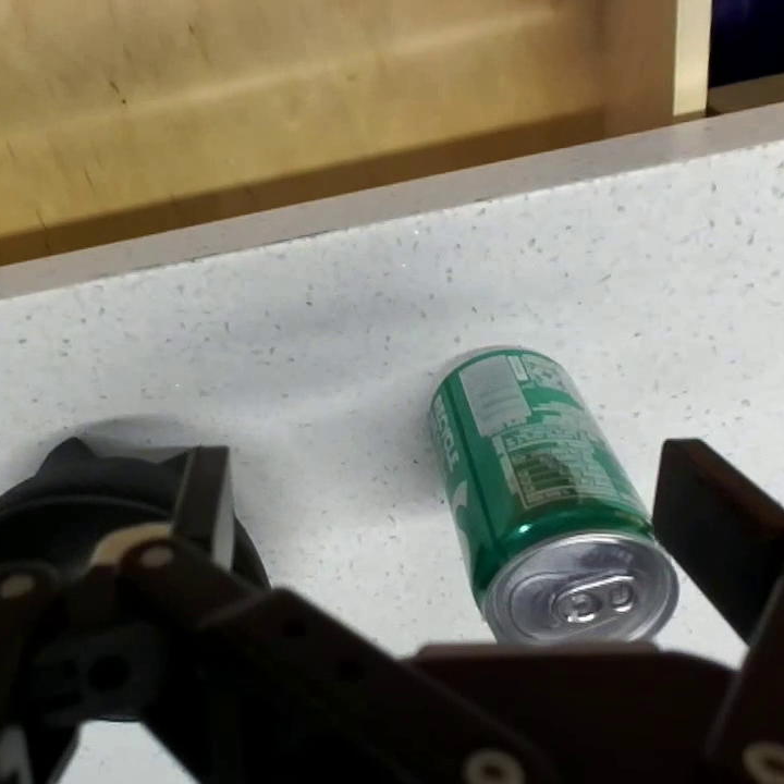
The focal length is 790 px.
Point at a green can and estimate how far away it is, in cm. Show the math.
Pixel: (543, 463)
Edges: (461, 545), (622, 467)
Size in the image = √((622 − 461)² + (545 − 467)²) = 179 px
Physical size ≈ 5.3 cm
Depth = focal length × physical size / size in the image = 790 × 5.3 / 179 = 23.4 cm
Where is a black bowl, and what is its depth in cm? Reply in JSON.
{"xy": [54, 516], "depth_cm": 27.2}
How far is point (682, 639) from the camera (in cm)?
38.4
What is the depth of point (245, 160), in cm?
41.6
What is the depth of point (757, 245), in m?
0.276
